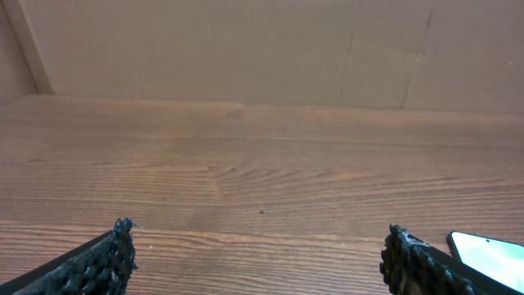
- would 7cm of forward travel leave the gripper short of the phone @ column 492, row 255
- yes
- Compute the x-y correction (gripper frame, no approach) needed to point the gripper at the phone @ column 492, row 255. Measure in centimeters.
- Move 24.1cm to the right and 15.0cm down.
